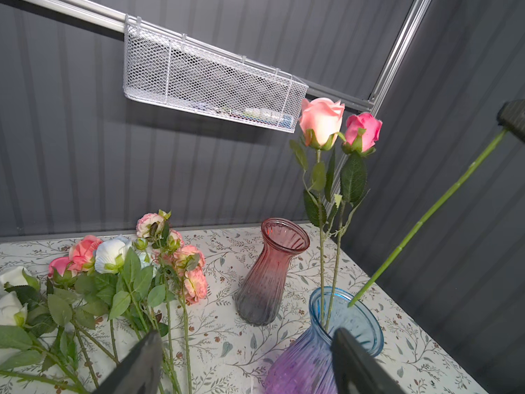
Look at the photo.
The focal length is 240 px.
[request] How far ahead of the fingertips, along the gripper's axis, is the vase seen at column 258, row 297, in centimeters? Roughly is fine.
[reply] Something like 29 cm.
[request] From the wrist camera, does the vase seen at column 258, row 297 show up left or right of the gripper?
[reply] Right, that's it.
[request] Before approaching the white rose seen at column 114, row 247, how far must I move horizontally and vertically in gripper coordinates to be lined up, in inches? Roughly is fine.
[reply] You'd move 10 in to the left and 7 in down.
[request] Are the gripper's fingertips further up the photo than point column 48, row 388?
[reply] Yes.
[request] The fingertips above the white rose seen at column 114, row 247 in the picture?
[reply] No.
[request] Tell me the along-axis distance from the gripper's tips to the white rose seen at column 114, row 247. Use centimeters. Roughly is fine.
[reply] Estimated 32 cm.
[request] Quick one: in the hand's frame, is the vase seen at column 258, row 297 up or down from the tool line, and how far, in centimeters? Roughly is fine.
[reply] The up/down offset of the vase seen at column 258, row 297 from the tool axis, in the gripper's frame, is 28 cm down.
